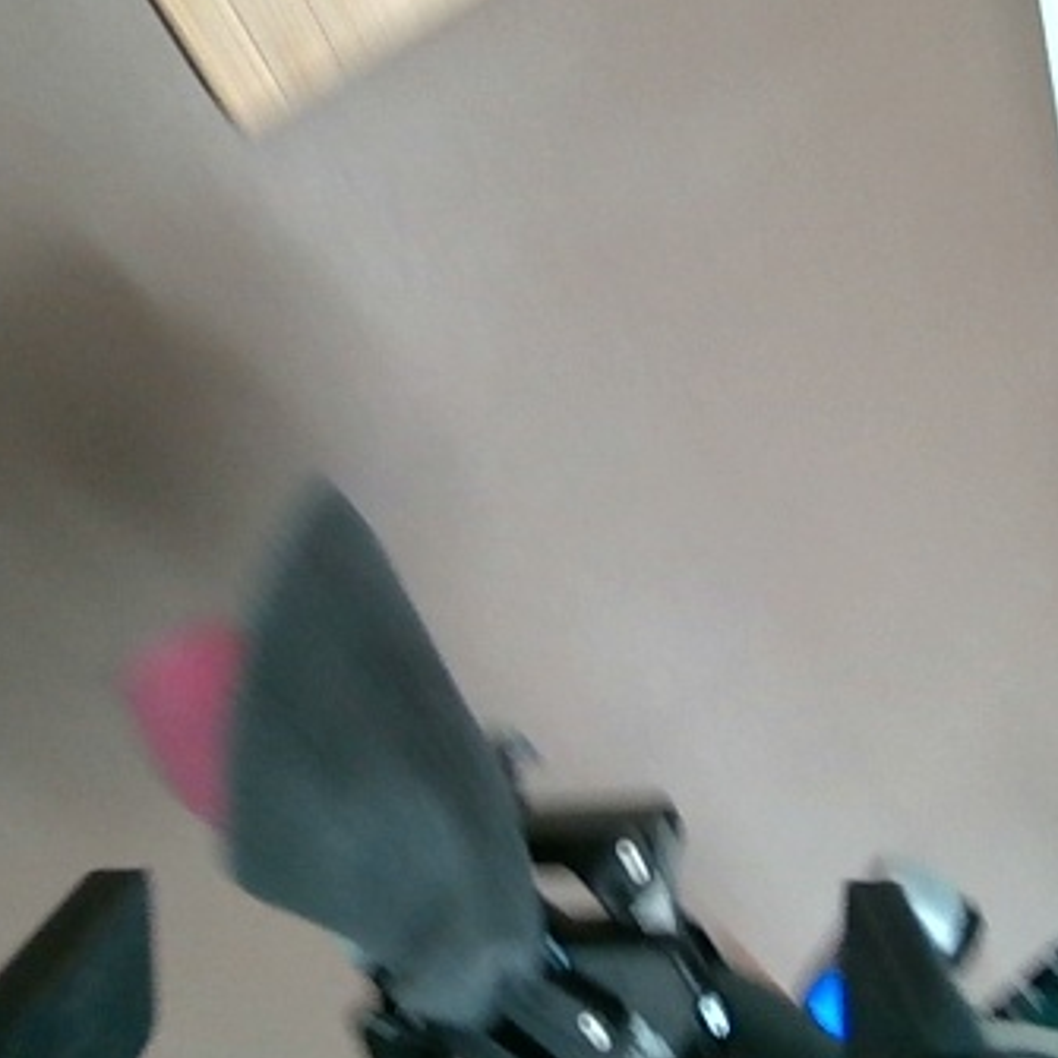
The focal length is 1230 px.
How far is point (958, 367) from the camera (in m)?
0.683
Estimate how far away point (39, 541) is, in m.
0.461
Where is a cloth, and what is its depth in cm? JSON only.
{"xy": [361, 731], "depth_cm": 25.5}
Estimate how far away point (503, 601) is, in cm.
59.5
